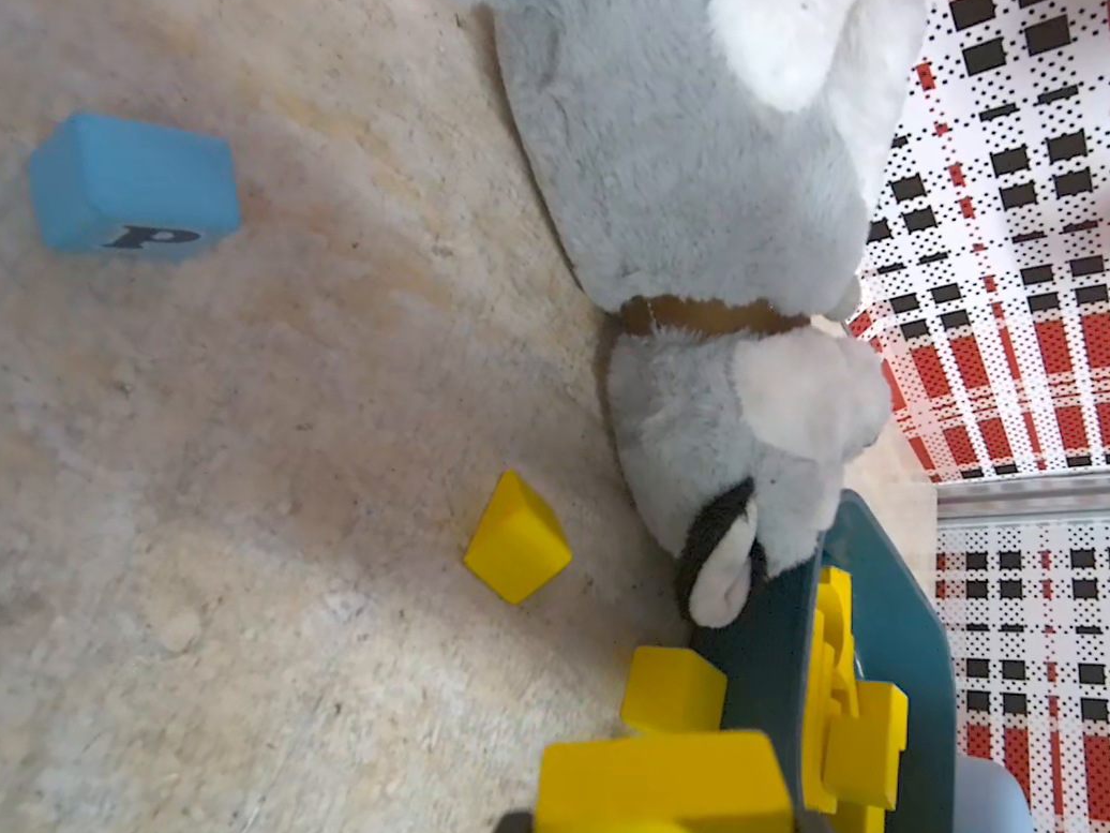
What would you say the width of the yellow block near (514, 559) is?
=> The width across the yellow block near (514, 559) works out to 0.03 metres.
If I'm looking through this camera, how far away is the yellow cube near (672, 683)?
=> Relative to the camera, the yellow cube near (672, 683) sits at a depth of 0.29 metres.
